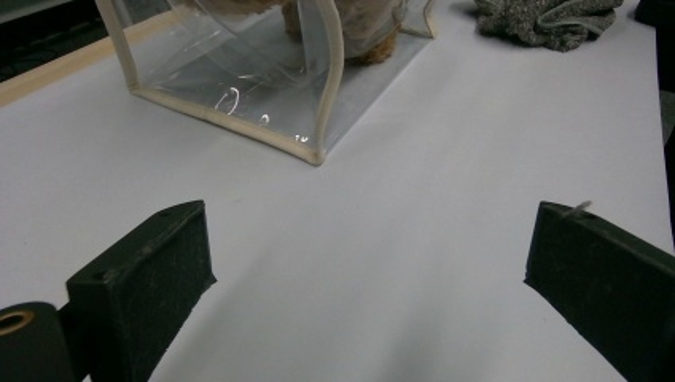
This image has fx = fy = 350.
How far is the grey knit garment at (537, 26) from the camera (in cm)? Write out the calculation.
Physical size ≈ 14.1 cm
Endpoints: (478, 26), (608, 26)
Apparent size = 608 - 478 = 130 px
Depth = focal length × physical size / apparent size = 350 × 14.1 / 130 = 38.0 cm
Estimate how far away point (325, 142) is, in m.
0.277
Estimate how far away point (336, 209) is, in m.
0.232
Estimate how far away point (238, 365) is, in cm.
16.7
